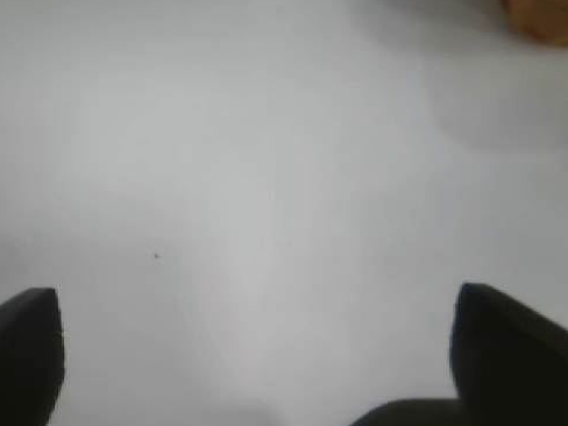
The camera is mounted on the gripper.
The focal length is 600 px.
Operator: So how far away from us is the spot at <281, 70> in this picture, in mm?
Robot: 341 millimetres
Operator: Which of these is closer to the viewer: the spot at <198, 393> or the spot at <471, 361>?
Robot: The spot at <471, 361>
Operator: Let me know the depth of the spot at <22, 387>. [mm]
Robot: 104 millimetres
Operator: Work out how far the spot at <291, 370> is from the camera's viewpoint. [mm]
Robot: 307 millimetres
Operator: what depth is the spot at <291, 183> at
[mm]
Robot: 328 millimetres
